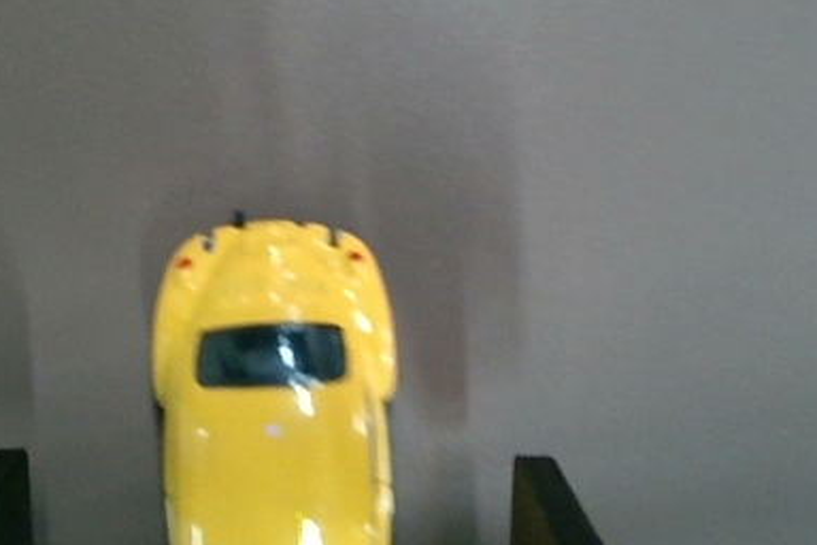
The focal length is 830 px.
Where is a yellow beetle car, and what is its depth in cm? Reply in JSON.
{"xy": [273, 320], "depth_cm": 14.0}
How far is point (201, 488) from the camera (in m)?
0.135
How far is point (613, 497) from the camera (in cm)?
17.6
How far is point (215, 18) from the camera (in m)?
0.166
